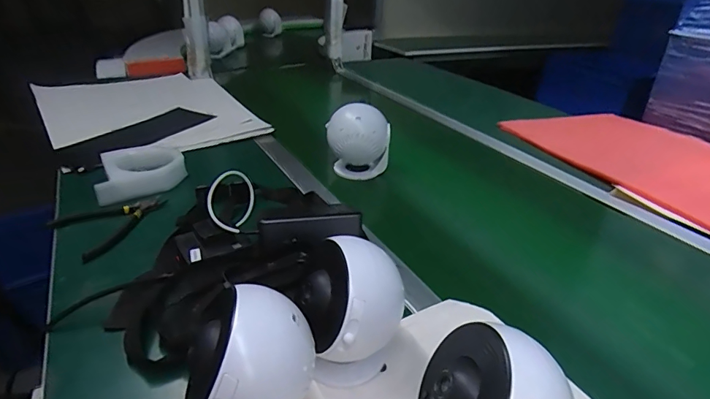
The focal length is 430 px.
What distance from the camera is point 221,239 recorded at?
0.52 meters

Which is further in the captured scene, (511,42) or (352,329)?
(511,42)

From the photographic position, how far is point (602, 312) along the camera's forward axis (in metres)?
1.27

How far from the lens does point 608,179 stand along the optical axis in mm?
787

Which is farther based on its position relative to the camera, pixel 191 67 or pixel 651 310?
pixel 191 67

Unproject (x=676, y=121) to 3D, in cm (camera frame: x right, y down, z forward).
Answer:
(78.2, -19.0, 104.7)

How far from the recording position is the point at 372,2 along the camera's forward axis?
2259mm

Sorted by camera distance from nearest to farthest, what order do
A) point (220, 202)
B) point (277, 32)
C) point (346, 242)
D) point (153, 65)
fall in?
point (346, 242)
point (220, 202)
point (153, 65)
point (277, 32)

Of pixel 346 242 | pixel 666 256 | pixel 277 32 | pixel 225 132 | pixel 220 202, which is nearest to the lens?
pixel 346 242

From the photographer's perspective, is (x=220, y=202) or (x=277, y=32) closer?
(x=220, y=202)

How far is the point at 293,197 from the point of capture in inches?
26.19

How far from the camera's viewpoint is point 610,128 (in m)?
1.06

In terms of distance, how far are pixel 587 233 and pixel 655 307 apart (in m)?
0.26

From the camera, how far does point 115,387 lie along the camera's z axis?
387 mm

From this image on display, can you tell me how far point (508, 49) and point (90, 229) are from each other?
2.20 metres

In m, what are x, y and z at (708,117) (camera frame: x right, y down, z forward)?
(0.818, -0.190, 0.993)

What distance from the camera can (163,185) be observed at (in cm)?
68.1

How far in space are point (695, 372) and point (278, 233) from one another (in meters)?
1.27

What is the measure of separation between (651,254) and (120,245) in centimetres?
128.2

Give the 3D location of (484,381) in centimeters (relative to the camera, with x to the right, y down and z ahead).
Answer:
(8.4, 11.8, 27.8)

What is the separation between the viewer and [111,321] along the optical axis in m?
0.44

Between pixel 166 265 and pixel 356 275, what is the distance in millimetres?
261

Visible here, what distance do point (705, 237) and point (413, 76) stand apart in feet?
4.11
